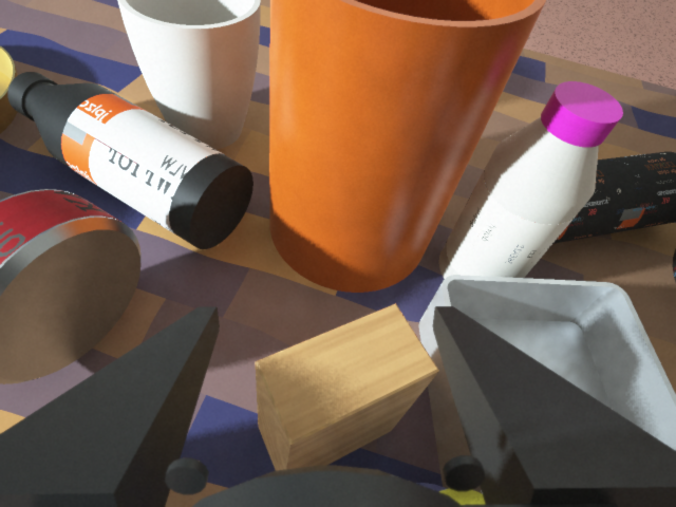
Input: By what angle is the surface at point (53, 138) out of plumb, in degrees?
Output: 21
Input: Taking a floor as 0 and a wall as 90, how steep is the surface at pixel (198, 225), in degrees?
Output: 90
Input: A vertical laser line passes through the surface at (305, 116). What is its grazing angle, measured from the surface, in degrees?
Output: 0
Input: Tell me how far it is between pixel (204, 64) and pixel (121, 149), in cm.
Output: 6.9
